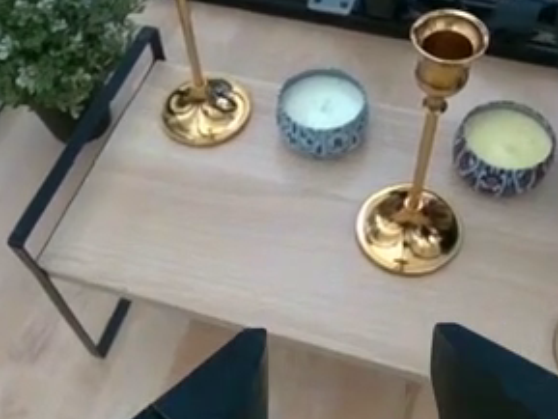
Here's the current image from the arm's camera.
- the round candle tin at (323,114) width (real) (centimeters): 6.0
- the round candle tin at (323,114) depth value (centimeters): 41.9
